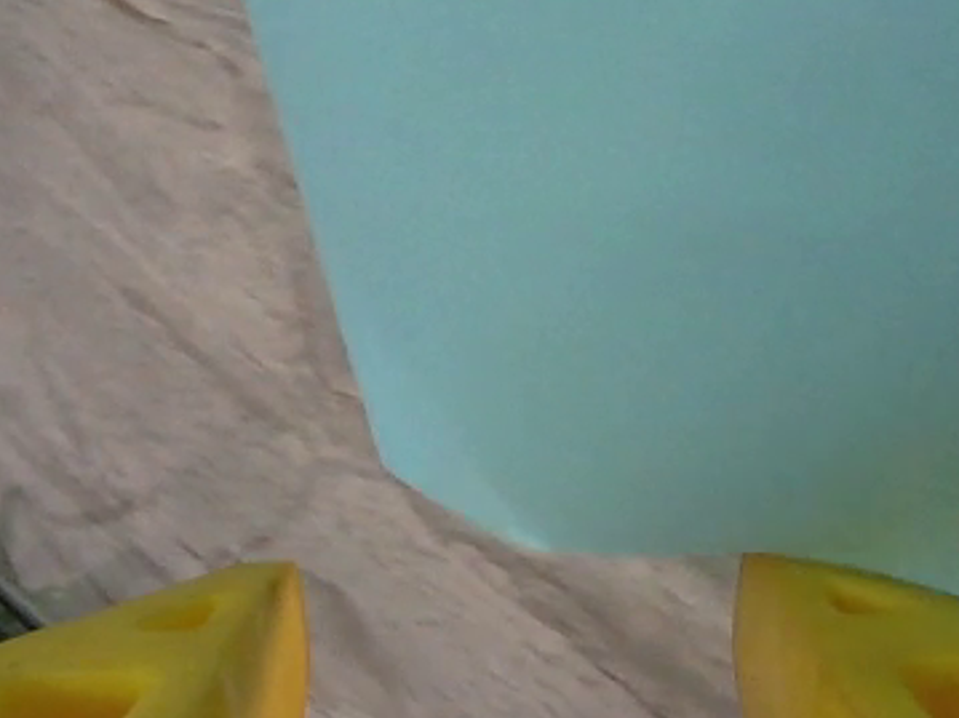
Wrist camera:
the sheet at <802, 25> sideways correction: 0.7 in right.
